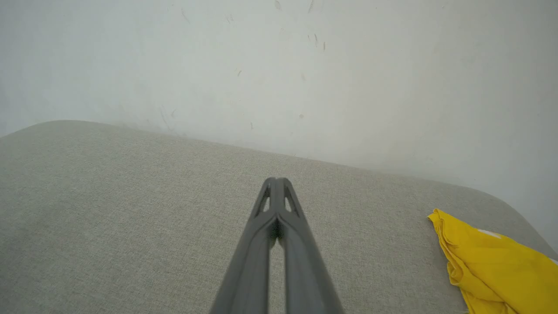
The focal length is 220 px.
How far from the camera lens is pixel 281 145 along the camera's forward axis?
56.9 cm

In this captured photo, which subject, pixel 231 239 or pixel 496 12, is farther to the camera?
pixel 496 12

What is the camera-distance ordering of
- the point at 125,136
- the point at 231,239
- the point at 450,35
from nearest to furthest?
the point at 231,239 < the point at 450,35 < the point at 125,136

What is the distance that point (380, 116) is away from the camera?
470 mm

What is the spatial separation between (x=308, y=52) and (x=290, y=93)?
0.305 ft

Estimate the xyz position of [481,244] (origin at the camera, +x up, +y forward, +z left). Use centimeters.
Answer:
(-10.4, 24.2, -24.0)

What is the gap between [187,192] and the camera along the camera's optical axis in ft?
1.009

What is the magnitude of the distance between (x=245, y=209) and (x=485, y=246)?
29.2 cm

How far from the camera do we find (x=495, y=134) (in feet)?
1.421

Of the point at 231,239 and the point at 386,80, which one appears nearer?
the point at 231,239

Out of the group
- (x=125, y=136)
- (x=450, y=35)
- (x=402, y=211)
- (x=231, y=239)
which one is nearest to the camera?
(x=231, y=239)

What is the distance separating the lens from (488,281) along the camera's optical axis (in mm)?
210

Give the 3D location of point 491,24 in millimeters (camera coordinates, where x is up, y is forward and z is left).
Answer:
(223, 337, -360)

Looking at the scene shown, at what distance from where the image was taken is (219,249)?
0.778ft

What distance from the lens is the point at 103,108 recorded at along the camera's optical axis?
0.643 metres

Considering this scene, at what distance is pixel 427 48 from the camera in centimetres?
38.1

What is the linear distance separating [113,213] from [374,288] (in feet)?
1.031

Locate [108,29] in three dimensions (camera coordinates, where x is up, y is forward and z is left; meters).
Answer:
(0.307, 0.500, 0.408)

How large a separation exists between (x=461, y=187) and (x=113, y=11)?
84.8 centimetres

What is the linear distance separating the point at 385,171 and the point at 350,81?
247mm

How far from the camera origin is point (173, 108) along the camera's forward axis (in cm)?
58.5

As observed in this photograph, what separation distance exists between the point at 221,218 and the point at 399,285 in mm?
214

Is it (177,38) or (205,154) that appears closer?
(205,154)
